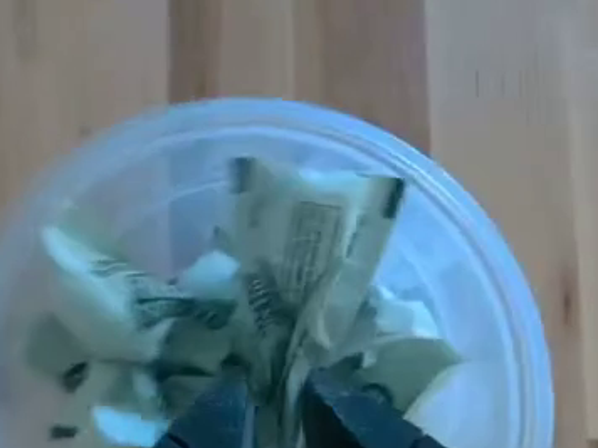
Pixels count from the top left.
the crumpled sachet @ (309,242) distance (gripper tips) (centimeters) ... 2.9
